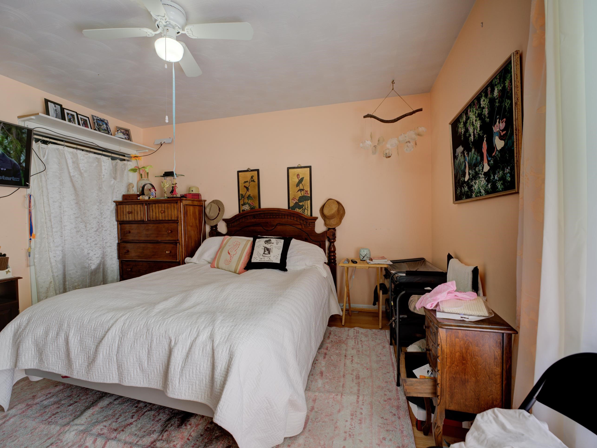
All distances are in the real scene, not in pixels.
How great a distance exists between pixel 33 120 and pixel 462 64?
12.7 feet

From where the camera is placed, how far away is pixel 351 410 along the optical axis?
1665 mm

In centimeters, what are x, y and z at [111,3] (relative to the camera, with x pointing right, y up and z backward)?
(-120, 141, -178)

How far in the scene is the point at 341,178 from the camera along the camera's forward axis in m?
3.41

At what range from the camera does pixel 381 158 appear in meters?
3.29

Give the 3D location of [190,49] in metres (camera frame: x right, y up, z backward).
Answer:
(-0.87, 1.41, -2.25)

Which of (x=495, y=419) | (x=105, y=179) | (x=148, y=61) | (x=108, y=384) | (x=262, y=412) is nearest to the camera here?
(x=495, y=419)

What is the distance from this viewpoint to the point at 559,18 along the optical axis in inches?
36.6

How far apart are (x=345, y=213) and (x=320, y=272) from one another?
939 millimetres

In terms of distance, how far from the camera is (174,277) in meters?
2.50

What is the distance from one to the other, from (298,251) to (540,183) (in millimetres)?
2242

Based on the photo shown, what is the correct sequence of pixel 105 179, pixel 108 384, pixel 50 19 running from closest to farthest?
pixel 108 384 < pixel 50 19 < pixel 105 179

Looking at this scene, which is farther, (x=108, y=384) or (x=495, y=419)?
(x=108, y=384)

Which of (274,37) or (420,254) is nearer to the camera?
(274,37)

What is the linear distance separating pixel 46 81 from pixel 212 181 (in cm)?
188

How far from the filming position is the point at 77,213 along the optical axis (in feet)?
10.5

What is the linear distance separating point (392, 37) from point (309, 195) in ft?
5.97

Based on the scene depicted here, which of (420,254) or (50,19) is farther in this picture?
(420,254)

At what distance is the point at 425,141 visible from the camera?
3.17 metres

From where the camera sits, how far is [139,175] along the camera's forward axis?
395 centimetres

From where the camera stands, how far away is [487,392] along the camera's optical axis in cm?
124

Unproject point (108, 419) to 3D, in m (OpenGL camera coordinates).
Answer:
(-1.09, -1.12, -1.60)

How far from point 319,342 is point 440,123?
2288 mm
